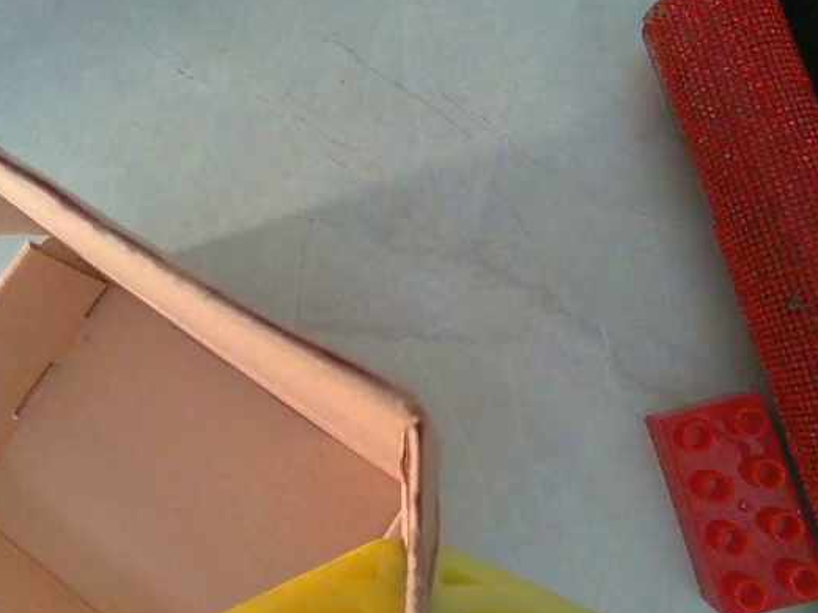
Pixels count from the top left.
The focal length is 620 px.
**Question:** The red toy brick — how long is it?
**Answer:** 2.5 inches

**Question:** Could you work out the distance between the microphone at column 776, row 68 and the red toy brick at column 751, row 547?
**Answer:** 5.6 inches

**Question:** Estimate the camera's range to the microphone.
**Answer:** 7.1 inches

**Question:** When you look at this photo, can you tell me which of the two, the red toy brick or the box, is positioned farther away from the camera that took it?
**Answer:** the box

